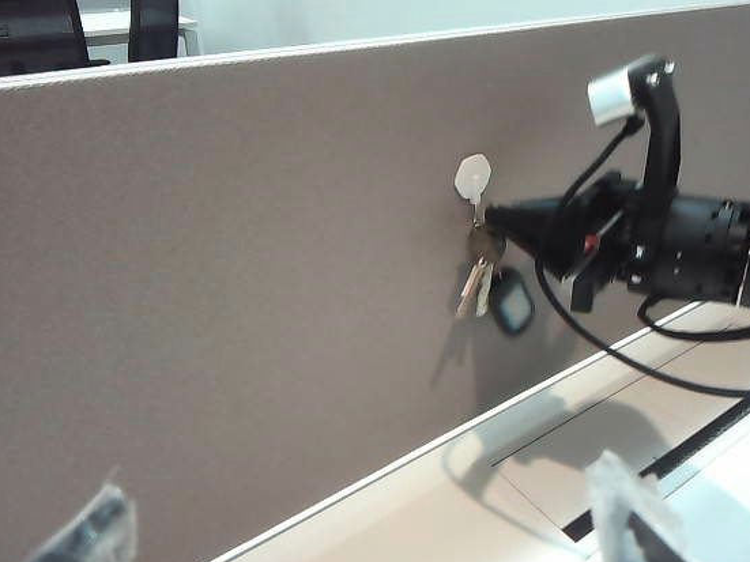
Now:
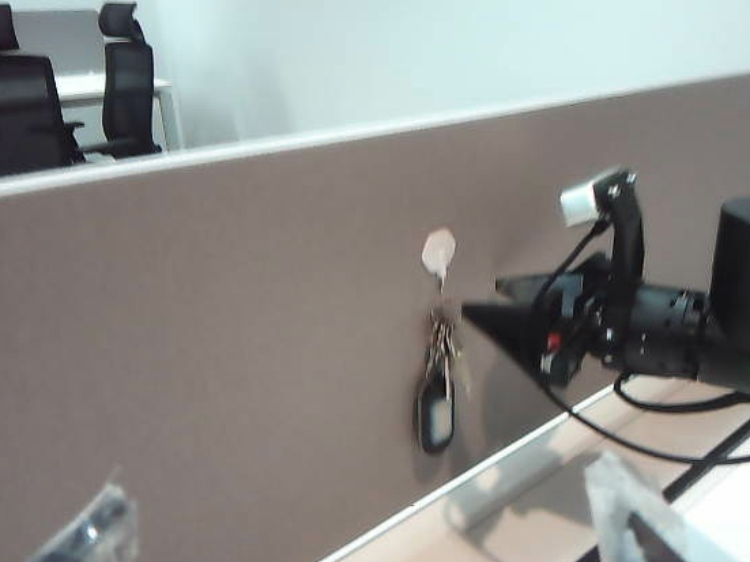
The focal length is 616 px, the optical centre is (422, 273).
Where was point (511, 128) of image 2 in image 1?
[555, 42]
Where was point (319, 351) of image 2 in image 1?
[346, 277]
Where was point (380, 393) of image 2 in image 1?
[408, 324]
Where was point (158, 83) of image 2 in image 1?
[183, 20]
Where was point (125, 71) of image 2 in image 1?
[150, 6]
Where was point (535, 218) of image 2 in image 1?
[576, 144]
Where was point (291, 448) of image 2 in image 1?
[317, 375]
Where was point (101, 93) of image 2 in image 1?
[126, 29]
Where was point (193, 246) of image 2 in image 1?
[214, 156]
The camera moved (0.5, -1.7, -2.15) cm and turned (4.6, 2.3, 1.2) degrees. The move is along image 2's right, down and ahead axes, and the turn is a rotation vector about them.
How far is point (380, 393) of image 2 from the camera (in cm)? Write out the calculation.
Same point in image 1: (408, 324)
Lens distortion: small
Corrected for the turn = (408, 324) rotated by (-4.6, -2.3, -1.2) degrees = (385, 375)
Disparity in y = 375 − 393 = -18 px
Pixels from centre = 375 − 273 = 102 px
Depth = (focal length × move down − pixels from centre × move ahead) ÷ disparity = (616 × (-1.7) − 102 × (-2.15)) ÷ (-18) = (-1047.2 − (-219.3)) ÷ (-18) = -827.9 ÷ (-18) = 46.0 cm
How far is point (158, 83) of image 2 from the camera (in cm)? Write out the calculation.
Same point in image 1: (183, 20)
Lens distortion: small
Corrected for the turn = (183, 20) rotated by (-4.6, -2.3, -1.2) degrees = (157, 78)
Disparity in y = 78 − 83 = -5 px, too small to triangulate
Estimated depth ≈ 322.1 cm
